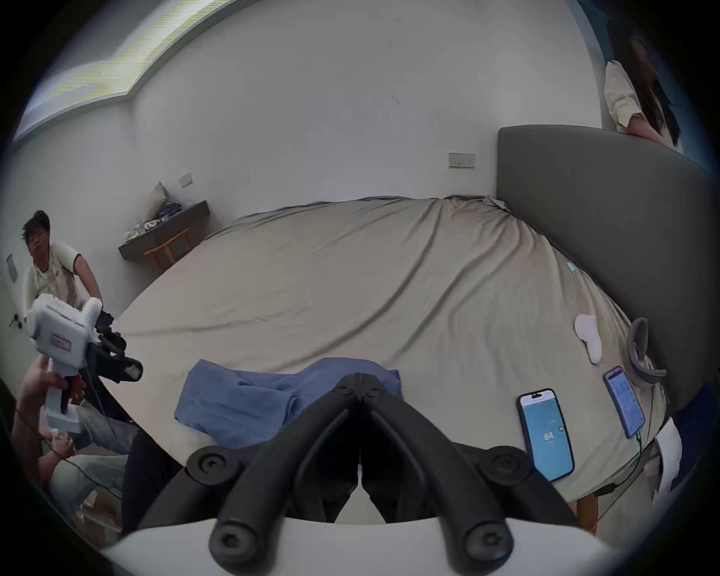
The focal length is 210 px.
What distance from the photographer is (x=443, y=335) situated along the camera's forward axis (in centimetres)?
39.4

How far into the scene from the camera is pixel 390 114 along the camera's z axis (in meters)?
0.991

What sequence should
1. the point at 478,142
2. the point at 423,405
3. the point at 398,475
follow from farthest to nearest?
1. the point at 478,142
2. the point at 423,405
3. the point at 398,475

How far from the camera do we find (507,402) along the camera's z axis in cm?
25.9

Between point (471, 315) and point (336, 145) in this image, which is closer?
point (471, 315)

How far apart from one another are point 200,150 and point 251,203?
705 mm

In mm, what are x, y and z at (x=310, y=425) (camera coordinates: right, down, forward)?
(-18, 50, 66)

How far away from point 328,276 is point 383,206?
0.719m

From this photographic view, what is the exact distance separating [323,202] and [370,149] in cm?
48.5

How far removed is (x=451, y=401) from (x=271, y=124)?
1665mm

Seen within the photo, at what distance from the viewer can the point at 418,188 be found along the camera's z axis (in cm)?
126.1

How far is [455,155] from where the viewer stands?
108.1cm

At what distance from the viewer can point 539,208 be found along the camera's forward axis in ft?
2.313

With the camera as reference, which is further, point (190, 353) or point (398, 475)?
point (190, 353)

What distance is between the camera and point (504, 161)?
0.931 meters

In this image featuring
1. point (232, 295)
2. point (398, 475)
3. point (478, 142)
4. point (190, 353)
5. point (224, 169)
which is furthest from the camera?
point (224, 169)

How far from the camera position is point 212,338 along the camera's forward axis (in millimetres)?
449

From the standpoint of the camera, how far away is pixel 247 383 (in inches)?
13.13

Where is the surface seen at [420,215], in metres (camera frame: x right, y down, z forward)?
(0.295, -0.354, 0.970)

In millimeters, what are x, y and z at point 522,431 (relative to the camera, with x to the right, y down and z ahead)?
(247, 217, 213)

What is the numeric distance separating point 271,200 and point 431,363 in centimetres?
153.8

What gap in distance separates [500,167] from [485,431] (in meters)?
1.407
